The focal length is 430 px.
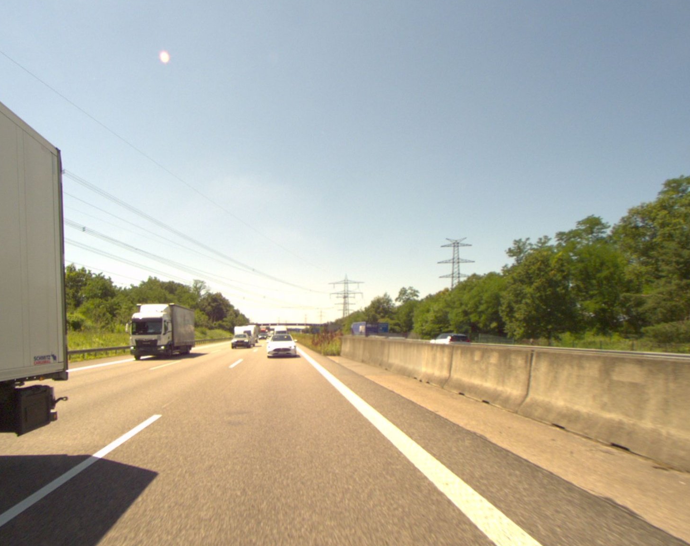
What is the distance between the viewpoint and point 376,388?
1182 cm

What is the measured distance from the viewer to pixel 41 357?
4.58m

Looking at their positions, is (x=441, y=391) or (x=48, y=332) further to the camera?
(x=441, y=391)

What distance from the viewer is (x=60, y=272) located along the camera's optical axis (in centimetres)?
525

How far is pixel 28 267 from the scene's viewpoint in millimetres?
4527

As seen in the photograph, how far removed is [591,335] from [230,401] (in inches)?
2789

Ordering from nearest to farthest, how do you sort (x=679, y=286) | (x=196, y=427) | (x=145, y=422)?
1. (x=196, y=427)
2. (x=145, y=422)
3. (x=679, y=286)

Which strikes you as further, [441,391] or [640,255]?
[640,255]

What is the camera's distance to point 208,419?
7.74 meters

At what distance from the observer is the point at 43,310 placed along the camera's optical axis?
185 inches

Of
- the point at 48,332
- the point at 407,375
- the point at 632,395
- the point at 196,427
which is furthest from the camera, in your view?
the point at 407,375

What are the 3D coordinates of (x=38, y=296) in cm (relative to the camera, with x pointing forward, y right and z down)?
(465, -367, 26)

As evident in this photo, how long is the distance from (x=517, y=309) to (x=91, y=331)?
54599 mm

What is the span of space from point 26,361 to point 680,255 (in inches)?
2373

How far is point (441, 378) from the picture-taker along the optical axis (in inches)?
468

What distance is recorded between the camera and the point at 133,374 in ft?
55.3

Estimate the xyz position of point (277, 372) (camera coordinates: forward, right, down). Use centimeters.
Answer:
(1701, -286, 407)

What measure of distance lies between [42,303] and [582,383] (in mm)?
7474

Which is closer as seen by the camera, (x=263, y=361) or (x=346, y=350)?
(x=263, y=361)

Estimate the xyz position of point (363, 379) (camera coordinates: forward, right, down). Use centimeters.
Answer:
(1395, 53, 352)

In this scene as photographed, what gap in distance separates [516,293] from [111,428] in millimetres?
61910

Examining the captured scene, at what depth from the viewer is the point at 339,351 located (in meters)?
27.4

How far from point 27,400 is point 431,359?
10.5m
